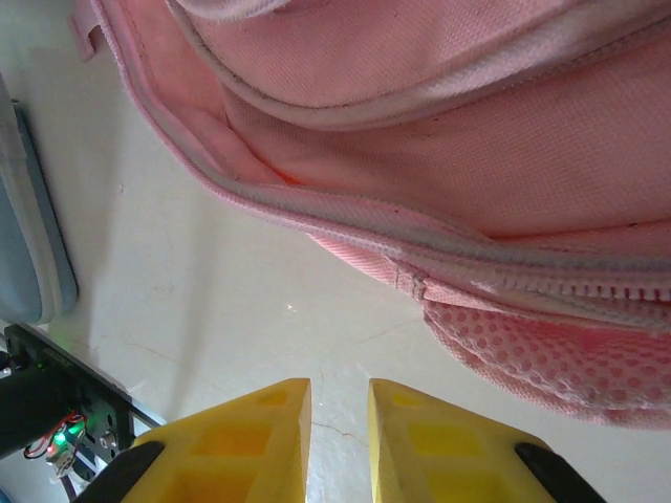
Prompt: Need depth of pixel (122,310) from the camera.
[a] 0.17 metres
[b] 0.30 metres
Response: b

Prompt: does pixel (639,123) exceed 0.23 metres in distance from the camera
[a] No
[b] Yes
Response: a

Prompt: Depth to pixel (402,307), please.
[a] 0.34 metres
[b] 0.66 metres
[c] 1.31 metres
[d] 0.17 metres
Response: d

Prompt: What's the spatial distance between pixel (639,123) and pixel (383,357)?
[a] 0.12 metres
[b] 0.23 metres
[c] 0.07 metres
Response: a

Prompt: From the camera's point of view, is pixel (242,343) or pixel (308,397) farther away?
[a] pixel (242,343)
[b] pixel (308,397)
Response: a

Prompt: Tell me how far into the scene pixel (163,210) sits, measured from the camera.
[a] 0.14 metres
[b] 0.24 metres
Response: b

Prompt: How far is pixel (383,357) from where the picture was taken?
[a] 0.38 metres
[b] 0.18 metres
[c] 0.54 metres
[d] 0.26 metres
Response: b

